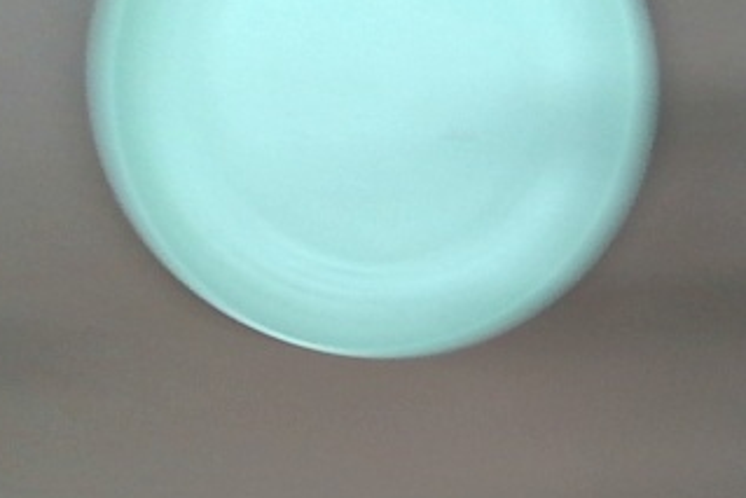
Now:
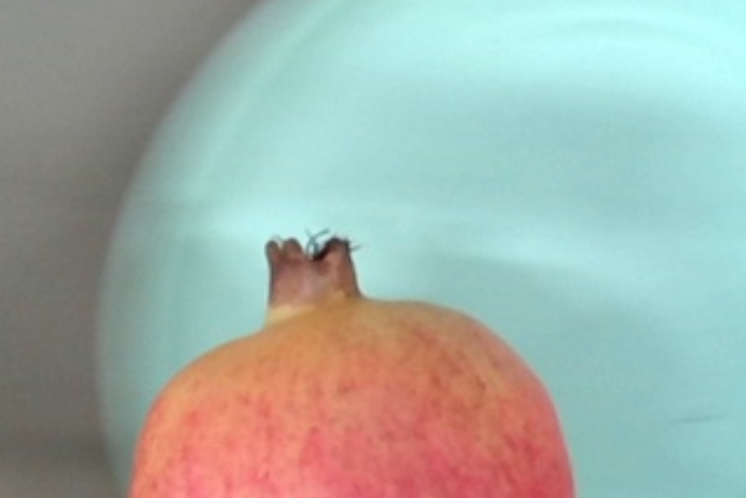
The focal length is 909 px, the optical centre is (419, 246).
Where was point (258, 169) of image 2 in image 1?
[153, 22]
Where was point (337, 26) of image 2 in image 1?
out of view
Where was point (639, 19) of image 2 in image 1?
out of view
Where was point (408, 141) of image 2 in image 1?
out of view
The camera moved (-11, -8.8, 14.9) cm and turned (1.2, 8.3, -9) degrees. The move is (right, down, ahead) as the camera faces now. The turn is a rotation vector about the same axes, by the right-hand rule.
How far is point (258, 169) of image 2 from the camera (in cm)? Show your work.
Match in image 1: (153, 22)
Lens distortion: small
With the camera's turn undone = (153, 22) rotated by (-1.2, -8.3, 9) degrees = (45, -20)
Shift in x = 45 − 258 = -213 px
Pixels from centre = 45 − 419 = -374 px
Depth = (focal length × move right − pixels from centre × move ahead) / shift = (909 × (-11) − (-374) × 14.9) / (-213) = (-9999 − (-5572.6)) / (-213) = -4426.4 / (-213) = 20.8 cm
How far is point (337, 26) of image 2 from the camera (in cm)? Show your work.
Match in image 1: out of view, so can't triangulate
Depth ≈ 20.4 cm
